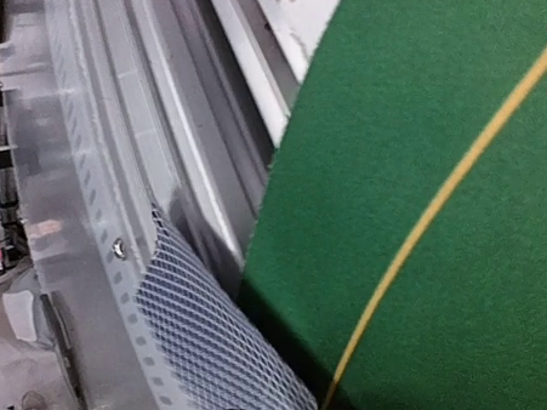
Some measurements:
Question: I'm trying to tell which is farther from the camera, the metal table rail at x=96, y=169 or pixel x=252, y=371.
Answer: The metal table rail at x=96, y=169

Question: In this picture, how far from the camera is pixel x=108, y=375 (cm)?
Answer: 28.6 centimeters

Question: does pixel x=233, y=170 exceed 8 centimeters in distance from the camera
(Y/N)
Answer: Y

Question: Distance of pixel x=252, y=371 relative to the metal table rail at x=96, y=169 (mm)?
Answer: 133 millimeters

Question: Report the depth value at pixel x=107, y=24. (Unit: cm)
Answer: 15.9 centimeters

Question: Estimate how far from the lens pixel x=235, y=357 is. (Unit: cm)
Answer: 10.9 centimeters

